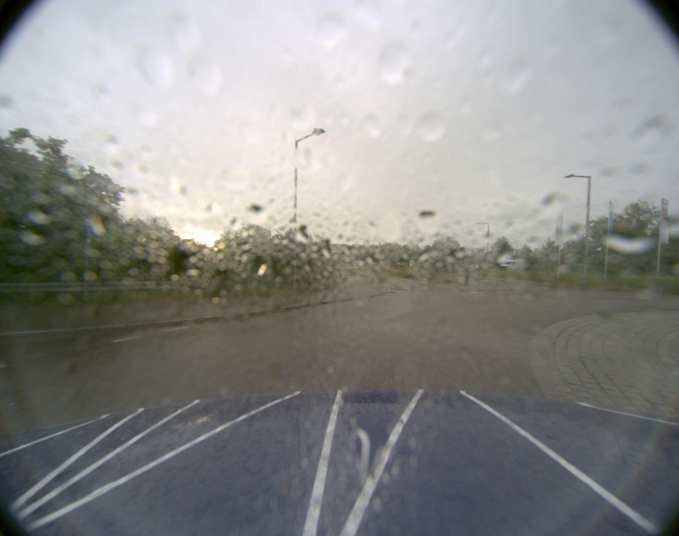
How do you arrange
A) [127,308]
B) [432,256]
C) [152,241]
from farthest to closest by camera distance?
[432,256]
[152,241]
[127,308]

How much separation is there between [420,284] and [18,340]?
74.0 feet

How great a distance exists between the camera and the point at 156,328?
6378mm

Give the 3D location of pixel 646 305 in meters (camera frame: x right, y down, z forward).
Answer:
(12.63, 1.43, 9.87)

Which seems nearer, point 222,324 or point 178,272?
point 222,324

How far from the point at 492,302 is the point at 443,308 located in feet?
9.86

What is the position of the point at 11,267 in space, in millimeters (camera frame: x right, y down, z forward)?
(-11904, -114, 8607)

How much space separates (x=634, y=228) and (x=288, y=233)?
51019mm

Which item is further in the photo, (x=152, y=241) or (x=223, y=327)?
(x=152, y=241)

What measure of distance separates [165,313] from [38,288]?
432 cm

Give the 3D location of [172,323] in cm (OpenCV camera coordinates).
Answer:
(-484, 153, 684)

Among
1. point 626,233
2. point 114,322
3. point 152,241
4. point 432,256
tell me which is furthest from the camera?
point 432,256

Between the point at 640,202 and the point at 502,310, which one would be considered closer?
the point at 502,310

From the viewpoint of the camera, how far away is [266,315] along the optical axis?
8.56m

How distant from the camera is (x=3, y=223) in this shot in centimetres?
753

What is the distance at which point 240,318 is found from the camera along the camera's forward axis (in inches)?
311

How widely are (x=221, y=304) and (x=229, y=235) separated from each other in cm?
1457

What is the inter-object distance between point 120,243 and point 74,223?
1369 millimetres

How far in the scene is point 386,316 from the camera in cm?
849

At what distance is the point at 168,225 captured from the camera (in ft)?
58.3

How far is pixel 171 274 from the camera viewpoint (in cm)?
1755

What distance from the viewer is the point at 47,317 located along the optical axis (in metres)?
6.88

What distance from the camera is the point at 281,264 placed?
20.9 m
